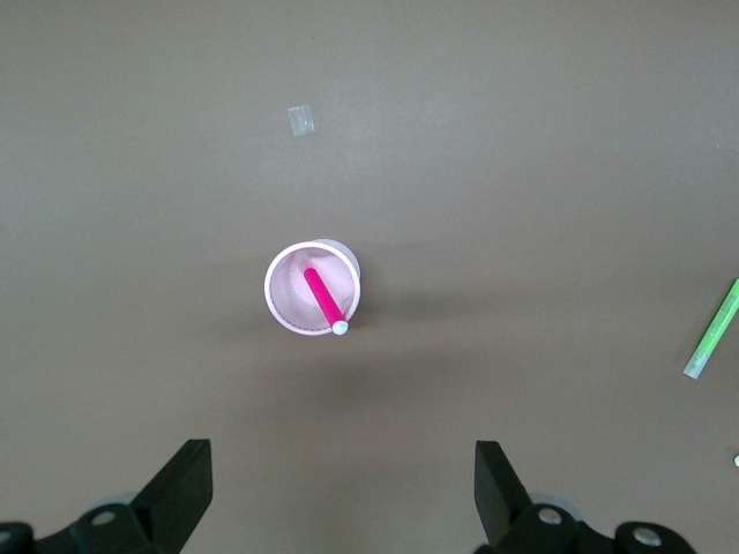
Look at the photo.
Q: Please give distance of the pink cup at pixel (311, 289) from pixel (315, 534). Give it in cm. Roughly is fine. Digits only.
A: 34
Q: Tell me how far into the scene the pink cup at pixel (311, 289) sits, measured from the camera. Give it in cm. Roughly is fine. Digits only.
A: 46
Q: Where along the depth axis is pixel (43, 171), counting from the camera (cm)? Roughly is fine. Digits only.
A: 50
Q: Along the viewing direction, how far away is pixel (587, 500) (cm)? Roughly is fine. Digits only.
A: 57
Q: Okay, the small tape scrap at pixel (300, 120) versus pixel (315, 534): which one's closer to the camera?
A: small tape scrap at pixel (300, 120)
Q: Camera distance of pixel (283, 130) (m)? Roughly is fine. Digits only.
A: 0.49
